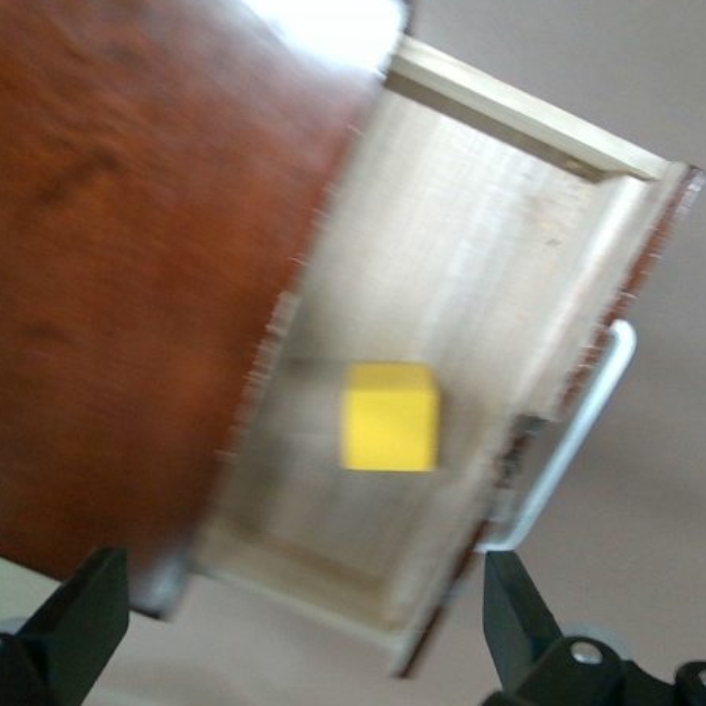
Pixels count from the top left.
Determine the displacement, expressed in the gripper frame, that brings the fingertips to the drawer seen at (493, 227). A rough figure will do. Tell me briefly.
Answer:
10 cm to the right, 11 cm up and 20 cm forward in the gripper frame.
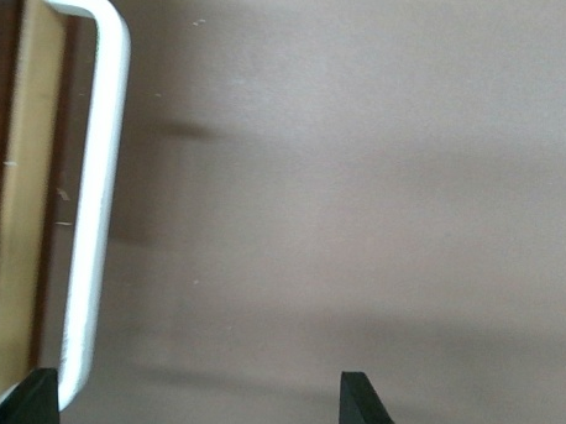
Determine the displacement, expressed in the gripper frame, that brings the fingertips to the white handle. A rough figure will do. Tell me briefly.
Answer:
5 cm to the left, 14 cm up and 3 cm forward in the gripper frame.
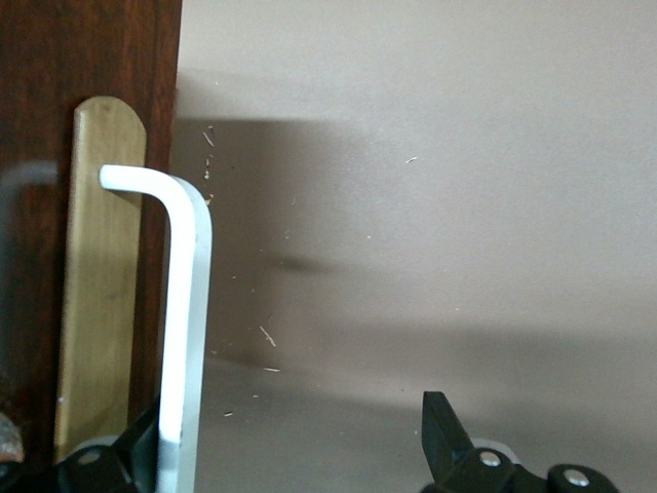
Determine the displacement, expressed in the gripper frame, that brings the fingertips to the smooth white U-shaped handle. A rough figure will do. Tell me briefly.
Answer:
3 cm to the left, 8 cm up and 4 cm back in the gripper frame.
